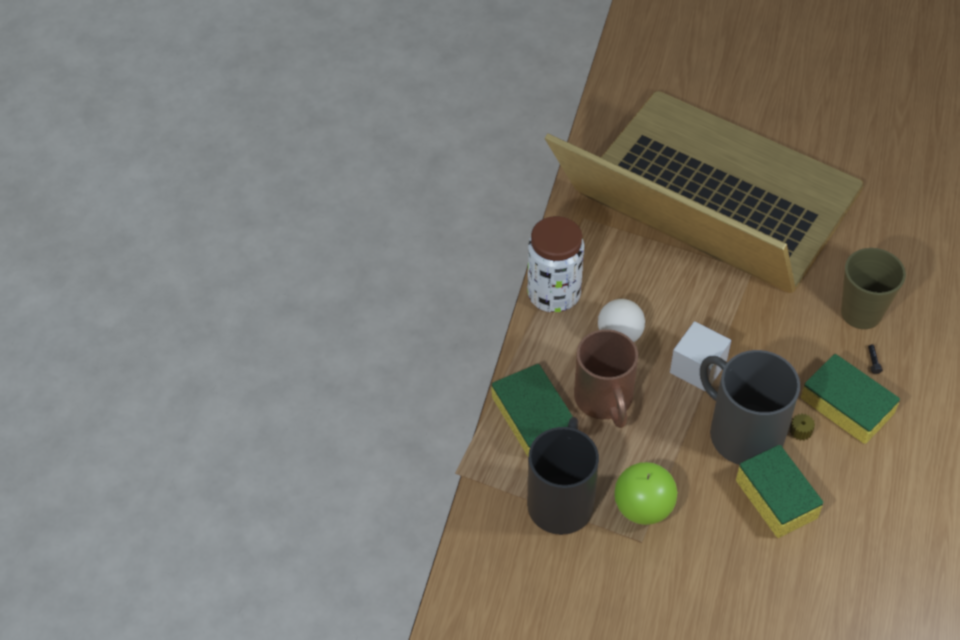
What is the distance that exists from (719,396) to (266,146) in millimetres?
1442

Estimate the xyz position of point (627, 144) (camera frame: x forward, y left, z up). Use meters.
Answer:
(1.989, -0.199, 0.237)

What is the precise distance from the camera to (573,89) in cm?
293.5

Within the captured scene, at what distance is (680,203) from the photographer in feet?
5.61

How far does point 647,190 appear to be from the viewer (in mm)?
1736

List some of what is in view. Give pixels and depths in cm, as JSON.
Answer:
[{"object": "laptop", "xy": [717, 181], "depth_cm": 194.6}, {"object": "cup", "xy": [873, 279], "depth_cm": 181.6}]

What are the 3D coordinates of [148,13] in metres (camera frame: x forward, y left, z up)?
(3.083, 0.695, 0.642)

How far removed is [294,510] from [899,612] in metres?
1.09

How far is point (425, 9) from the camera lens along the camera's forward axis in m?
3.08

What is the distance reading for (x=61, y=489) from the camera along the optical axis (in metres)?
2.41

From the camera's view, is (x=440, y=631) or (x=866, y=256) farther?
(x=866, y=256)

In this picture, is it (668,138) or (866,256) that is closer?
(866,256)

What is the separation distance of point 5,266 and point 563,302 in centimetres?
130.7

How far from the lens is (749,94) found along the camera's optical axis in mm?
2058

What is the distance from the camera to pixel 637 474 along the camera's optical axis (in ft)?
5.33

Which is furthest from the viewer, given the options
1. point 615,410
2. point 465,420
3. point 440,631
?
point 465,420

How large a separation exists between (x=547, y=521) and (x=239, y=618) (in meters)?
0.81

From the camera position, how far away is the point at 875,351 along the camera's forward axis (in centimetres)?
178.7
